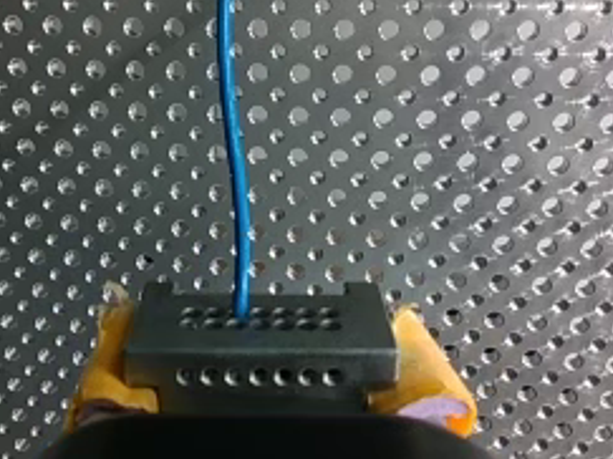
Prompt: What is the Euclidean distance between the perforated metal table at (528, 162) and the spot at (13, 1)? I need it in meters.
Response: 0.256 m.

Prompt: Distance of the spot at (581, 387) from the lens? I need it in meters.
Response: 0.399 m.

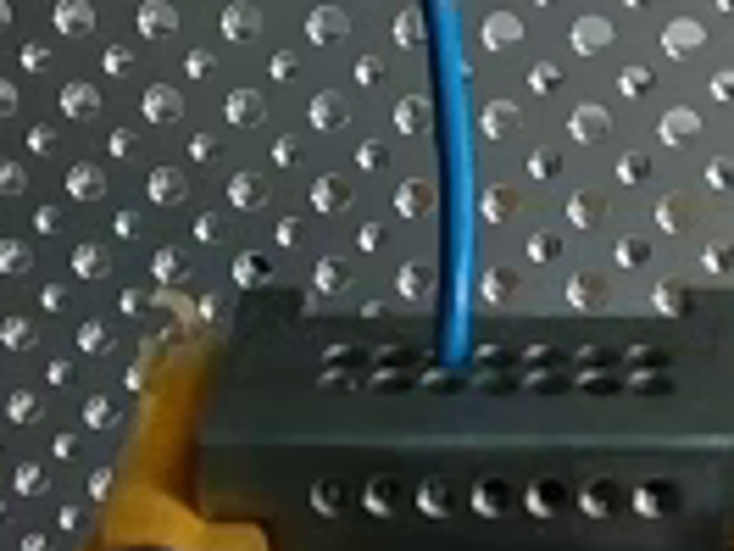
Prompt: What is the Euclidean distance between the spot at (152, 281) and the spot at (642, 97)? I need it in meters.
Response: 0.127 m.

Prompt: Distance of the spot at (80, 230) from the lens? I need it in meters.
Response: 0.407 m.

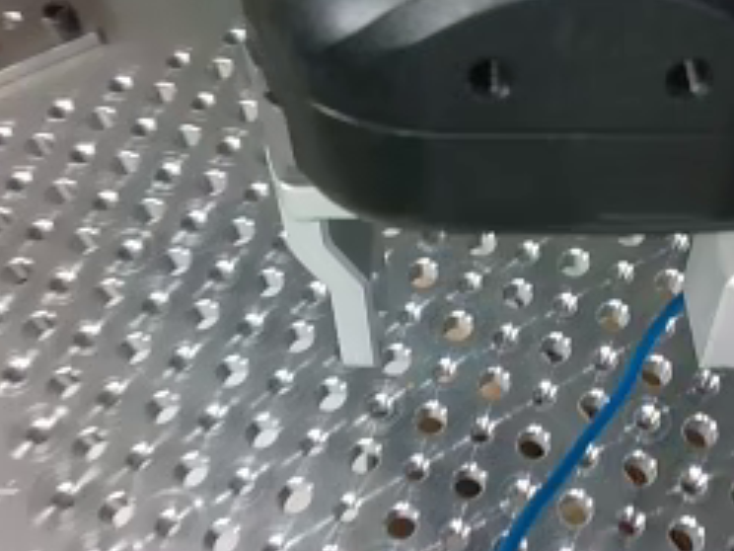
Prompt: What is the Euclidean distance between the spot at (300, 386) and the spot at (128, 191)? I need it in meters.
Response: 0.086 m.

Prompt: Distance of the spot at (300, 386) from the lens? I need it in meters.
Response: 0.249 m.

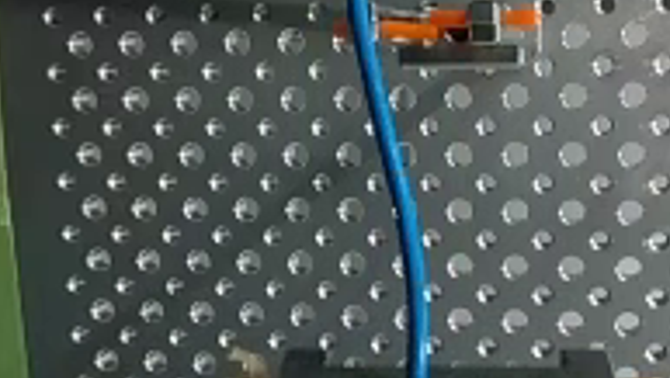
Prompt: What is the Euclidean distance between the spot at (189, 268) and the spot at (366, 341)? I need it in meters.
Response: 0.073 m.

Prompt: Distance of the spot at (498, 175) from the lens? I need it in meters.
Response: 0.366 m.

